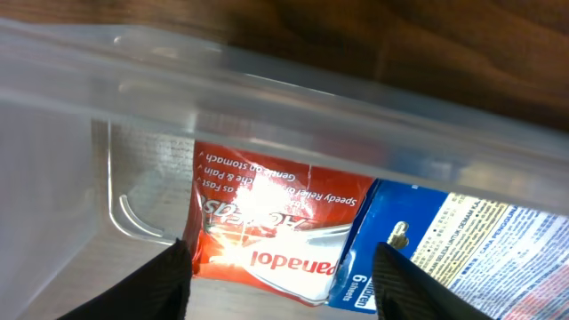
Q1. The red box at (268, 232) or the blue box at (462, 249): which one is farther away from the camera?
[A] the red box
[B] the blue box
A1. [B] the blue box

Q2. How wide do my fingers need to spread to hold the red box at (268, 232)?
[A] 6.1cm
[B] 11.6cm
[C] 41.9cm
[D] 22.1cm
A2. [A] 6.1cm

